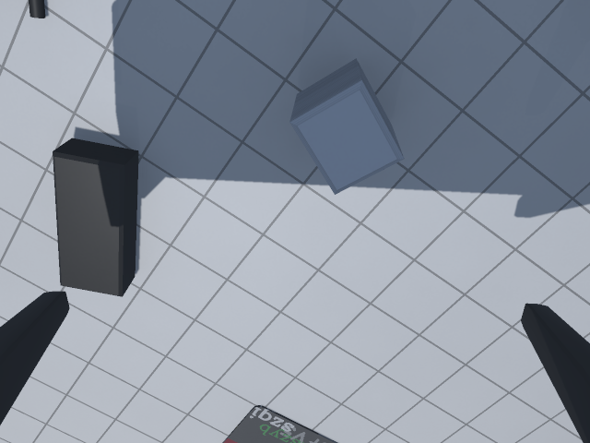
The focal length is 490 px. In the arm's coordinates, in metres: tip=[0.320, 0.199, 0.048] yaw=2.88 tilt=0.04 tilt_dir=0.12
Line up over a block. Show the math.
Block: at (345, 127)
Where the gripper would land: (302, 224)
Offset right in the image: about 0.010 m
Offset up in the image: about 0.040 m
Image right, in the arm's axes = (cos(yaw), sin(yaw)) = (cos(2.88), sin(2.88)) = (-0.966, 0.259)
Image up, in the arm's axes = (-sin(yaw), cos(yaw)) = (-0.259, -0.966)
Move = offset right * image right + offset up * image up = 0.010 * (-0.966, 0.259) + 0.040 * (-0.259, -0.966) = (-0.020, -0.036) m
New position = tip + move = (0.320, 0.199) + (-0.020, -0.036) = (0.300, 0.163) m
Length of the move = sqrt((-0.020)^2 + (-0.036)^2) = 0.041 m
Lined up before the move (within 0.02 m)? 0.041 >= 0.02, so no
